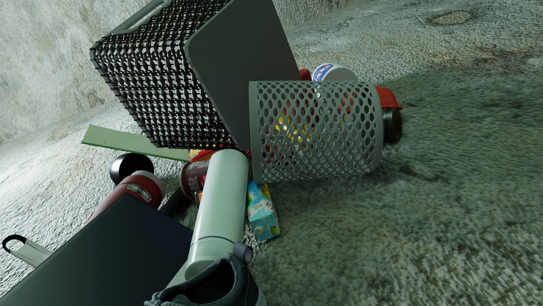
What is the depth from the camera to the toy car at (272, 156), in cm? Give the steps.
Edges: (251, 156), (299, 156)
Physical span across the view ≈ 9.1 cm
Span in pixels = 299 - 251 = 48 px
Focal length ≈ 390 px
Distance = focal length × physical span / span in pixels = 390 × 9.1 / 48 = 73.9 cm
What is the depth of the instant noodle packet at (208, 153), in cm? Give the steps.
Edges: (189, 156), (235, 145)
Physical span across the view ≈ 11.6 cm
Span in pixels = √((235 - 189)² + (156 - 145)²) = 47 px
Distance = focal length × physical span / span in pixels = 390 × 11.6 / 47 = 96.3 cm
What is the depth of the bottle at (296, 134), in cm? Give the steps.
Edges: (269, 131), (330, 131)
Physical span across the view ≈ 12.4 cm
Span in pixels = 330 - 269 = 61 px
Distance = focal length × physical span / span in pixels = 390 × 12.4 / 61 = 79.3 cm
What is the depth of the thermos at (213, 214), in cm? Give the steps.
Edges: (226, 149), (198, 273)
Physical span across the view ≈ 18.0 cm
Span in pixels = √((226 - 198)² + (273 - 149)²) = 127 px
Distance = focal length × physical span / span in pixels = 390 × 18.0 / 127 = 55.3 cm
